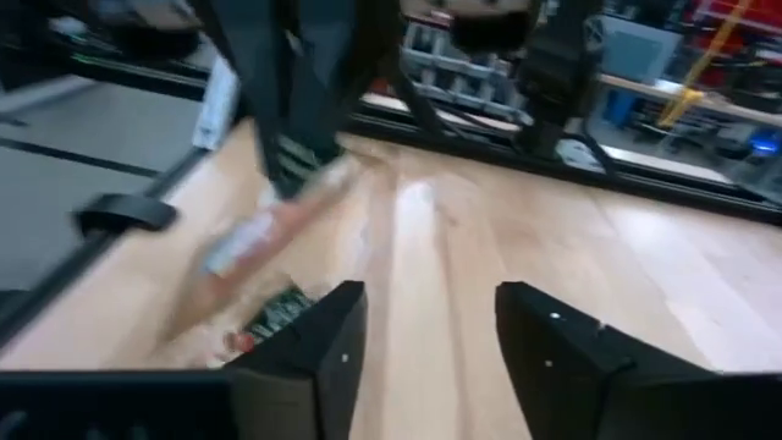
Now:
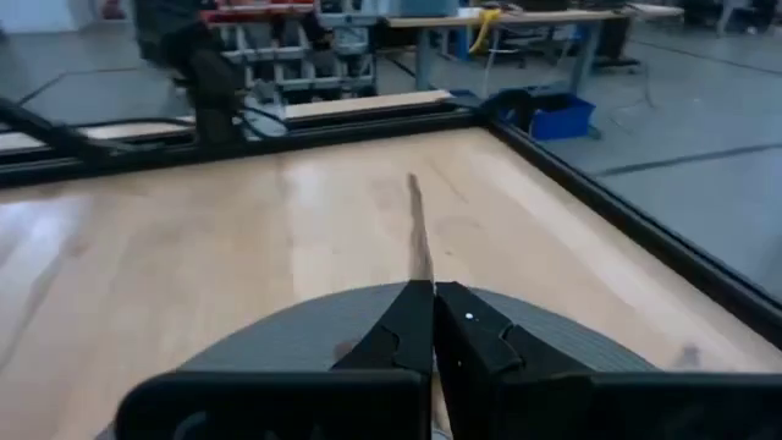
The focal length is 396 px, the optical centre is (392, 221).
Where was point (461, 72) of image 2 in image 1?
[611, 138]
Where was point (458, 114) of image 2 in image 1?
[767, 208]
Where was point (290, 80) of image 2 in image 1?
[465, 95]
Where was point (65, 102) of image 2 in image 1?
hidden
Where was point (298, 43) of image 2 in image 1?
[487, 64]
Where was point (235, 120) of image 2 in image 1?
[561, 141]
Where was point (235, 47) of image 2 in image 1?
[430, 50]
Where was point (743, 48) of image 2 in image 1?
out of view
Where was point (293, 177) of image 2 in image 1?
[615, 217]
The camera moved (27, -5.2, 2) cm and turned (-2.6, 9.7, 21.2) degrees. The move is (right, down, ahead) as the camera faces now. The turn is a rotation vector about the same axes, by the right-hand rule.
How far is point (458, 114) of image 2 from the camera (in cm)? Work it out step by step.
In image 1: (767, 208)
Lens distortion: small
Corrected for the turn = (767, 208) rotated by (2.6, -9.7, -21.2) degrees = (632, 85)
Disparity in x = 632 − 458 = 174 px
Pixels from centre = 632 − 392 = 240 px
Depth = (focal length × move right − pixels from centre × move ahead) / disparity = (396 × 27 − 240 × 2) / 174 = (10692 − 480) / 174 = 10212 / 174 = 58.7 cm
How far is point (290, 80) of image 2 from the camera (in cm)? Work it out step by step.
In image 1: (465, 95)
Lens distortion: small
Corrected for the turn = (465, 95) rotated by (2.6, -9.7, -21.2) degrees = (345, 70)
Disparity in x = 345 − 290 = 55 px
Pixels from centre = 345 − 392 = -47 px
Depth = (focal length × move right − pixels from centre × move ahead) / disparity = (396 × 27 − (-47) × 2) / 55 = (10692 − (-94)) / 55 = 10786 / 55 = 196.1 cm
